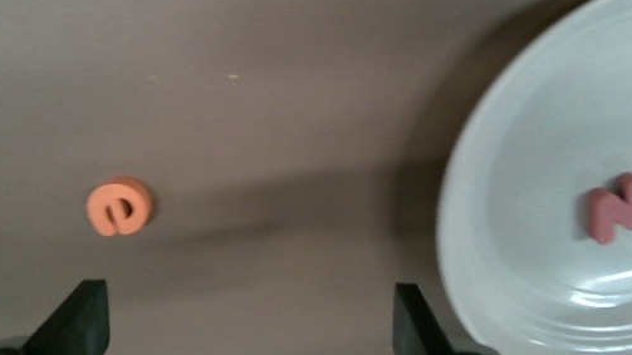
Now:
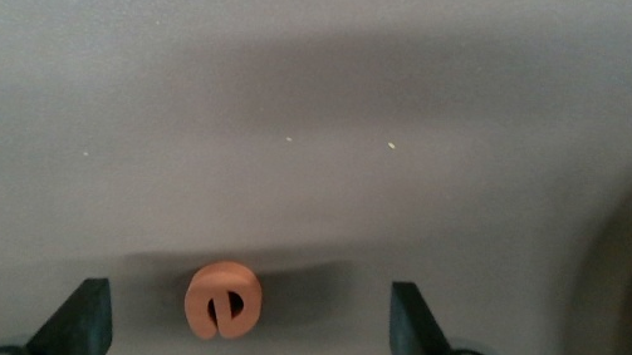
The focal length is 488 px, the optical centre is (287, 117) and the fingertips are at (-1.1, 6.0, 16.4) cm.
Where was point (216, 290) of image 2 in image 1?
[112, 198]
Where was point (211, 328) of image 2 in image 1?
[109, 226]
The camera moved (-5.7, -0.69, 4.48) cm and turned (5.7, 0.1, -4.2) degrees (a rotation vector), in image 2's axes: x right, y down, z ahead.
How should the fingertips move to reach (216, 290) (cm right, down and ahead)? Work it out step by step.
Match in image 1: (112, 198)
Lens distortion: small
Corrected for the turn = (112, 198) rotated by (-5.7, -0.1, 4.2) degrees = (100, 235)
Shift in x = 100 − 216 = -116 px
Pixels from centre = 100 − 287 = -187 px
Depth = (focal length × move right − pixels from centre × move ahead) / shift = (488 × (-5.7) − (-187) × 4.48) / (-116) = (-2781.6 − (-837.76)) / (-116) = -1943.84 / (-116) = 16.8 cm
Right of the camera = (x − centre x) × depth / focal length = (216 − 287) × 16.8 / 488 = -2.4 cm
Down from the camera = (y − centre y) × depth / focal length = (290 − 117) × 16.8 / 488 = 6.0 cm
From the fingertips = (right, down, depth) − fingertips = (-2.4, 6.0, 16.8) − (-1.1, 6.0, 16.4) = (-1.3, 0.0, 0.4) cm
Between the fingers? yes
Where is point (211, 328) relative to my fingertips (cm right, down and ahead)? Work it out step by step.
Match in image 1: (109, 226)
Lens distortion: small
Corrected for the turn = (109, 226) rotated by (-5.7, -0.1, 4.2) degrees = (94, 264)
Shift in x = 94 − 211 = -117 px
Pixels from centre = 94 − 287 = -193 px
Depth = (focal length × move right − pixels from centre × move ahead) / shift = (488 × (-5.7) − (-193) × 4.48) / (-117) = (-2781.6 − (-864.64)) / (-117) = -1916.96 / (-117) = 16.4 cm
Right of the camera = (x − centre x) × depth / focal length = (211 − 287) × 16.4 / 488 = -2.6 cm
Down from the camera = (y − centre y) × depth / focal length = (328 − 117) × 16.4 / 488 = 7.1 cm
From the fingertips = (right, down, depth) − fingertips = (-2.6, 7.1, 16.4) − (-1.1, 6.0, 16.4) = (-1.5, 1.1, 0.0) cm
Between the fingers? maybe
